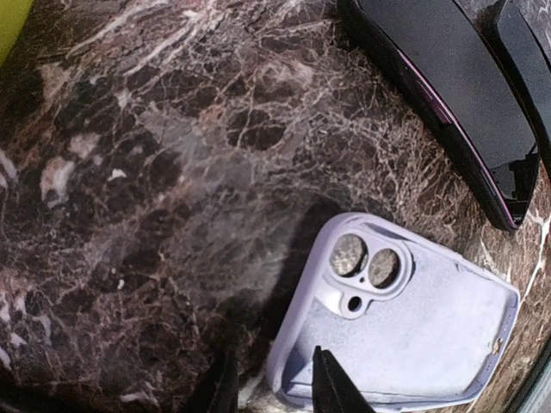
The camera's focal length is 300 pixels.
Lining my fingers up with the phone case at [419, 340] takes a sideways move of 69 millimeters right.
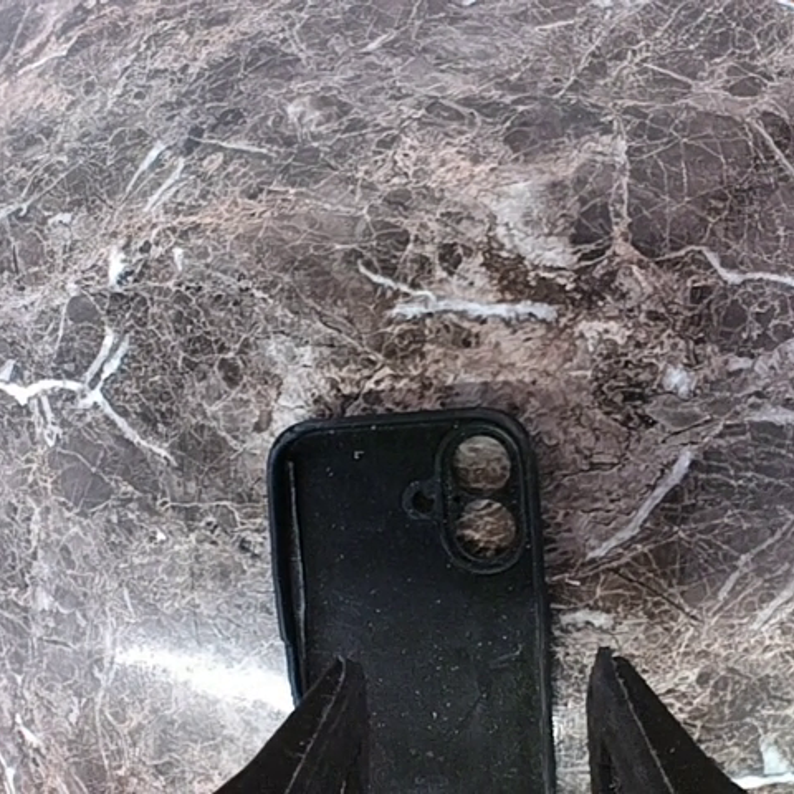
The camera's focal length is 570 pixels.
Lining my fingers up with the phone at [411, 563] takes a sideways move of 19 millimeters left.
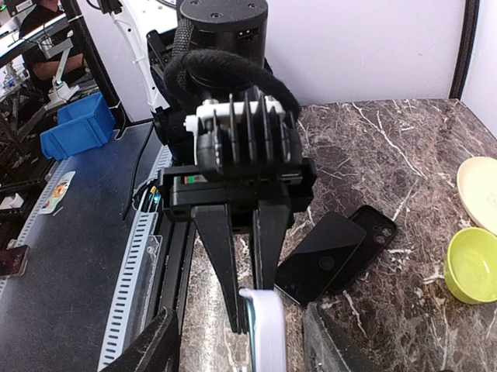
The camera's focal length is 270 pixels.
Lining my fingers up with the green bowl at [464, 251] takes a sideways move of 329 millimeters right.
